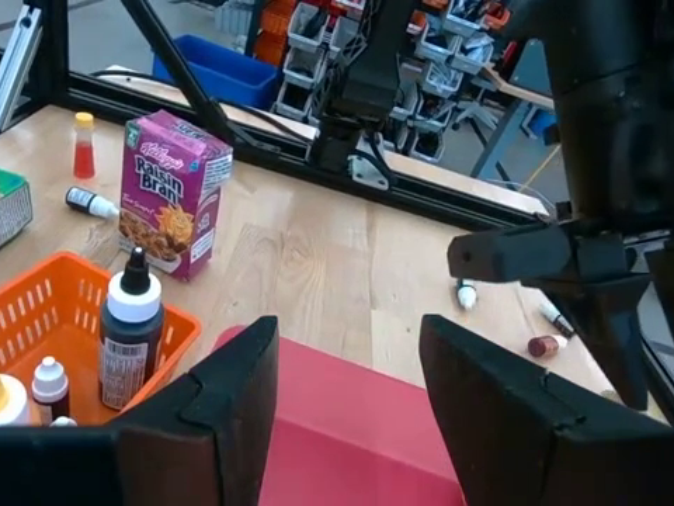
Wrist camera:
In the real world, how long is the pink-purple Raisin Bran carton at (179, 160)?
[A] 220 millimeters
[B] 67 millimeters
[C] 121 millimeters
C
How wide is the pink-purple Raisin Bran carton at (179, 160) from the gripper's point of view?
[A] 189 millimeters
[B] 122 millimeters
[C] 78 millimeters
C
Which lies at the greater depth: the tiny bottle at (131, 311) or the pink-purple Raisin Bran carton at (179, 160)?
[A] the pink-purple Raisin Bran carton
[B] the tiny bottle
A
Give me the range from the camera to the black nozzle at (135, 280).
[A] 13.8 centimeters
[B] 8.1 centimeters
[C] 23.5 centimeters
C
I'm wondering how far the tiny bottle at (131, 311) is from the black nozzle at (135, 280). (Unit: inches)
0.7 inches.
